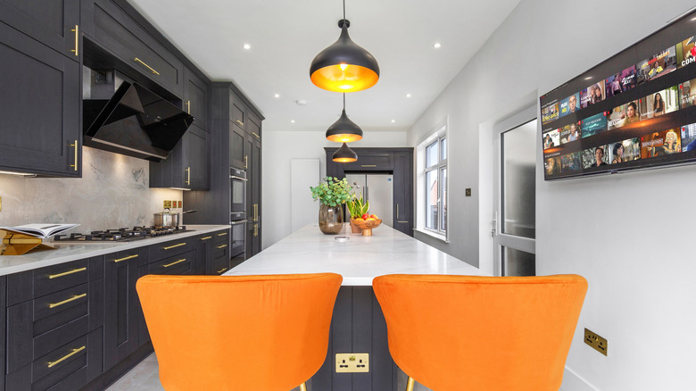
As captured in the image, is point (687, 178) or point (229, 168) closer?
point (687, 178)

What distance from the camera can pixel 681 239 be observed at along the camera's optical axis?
1.17 metres

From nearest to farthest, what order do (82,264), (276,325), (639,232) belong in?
(276,325) < (639,232) < (82,264)

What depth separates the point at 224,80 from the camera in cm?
375

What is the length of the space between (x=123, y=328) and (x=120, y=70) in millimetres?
1997

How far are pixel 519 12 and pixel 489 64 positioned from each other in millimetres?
525

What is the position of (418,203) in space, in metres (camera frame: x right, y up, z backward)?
(1.33, -0.14, -5.68)

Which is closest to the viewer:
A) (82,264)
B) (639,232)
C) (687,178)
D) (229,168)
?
(687,178)

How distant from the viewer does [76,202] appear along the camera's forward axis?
90.0 inches

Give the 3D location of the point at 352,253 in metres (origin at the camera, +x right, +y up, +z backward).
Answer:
(0.02, -0.29, -1.49)

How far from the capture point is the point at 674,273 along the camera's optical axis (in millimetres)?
1199

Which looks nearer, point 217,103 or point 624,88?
point 624,88

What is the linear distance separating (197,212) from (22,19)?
8.09 ft

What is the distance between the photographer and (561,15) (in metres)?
1.82

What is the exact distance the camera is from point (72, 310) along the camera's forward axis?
160 cm

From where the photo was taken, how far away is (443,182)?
457 centimetres

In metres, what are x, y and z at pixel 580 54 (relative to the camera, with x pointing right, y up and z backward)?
(1.31, 0.80, -1.68)

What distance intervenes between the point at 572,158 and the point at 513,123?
1.00 meters

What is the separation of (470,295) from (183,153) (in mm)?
3260

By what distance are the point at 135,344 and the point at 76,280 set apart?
0.74 meters

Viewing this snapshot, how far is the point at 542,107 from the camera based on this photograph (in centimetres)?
190

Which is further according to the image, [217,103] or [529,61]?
[217,103]

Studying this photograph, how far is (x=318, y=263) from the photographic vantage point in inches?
48.8
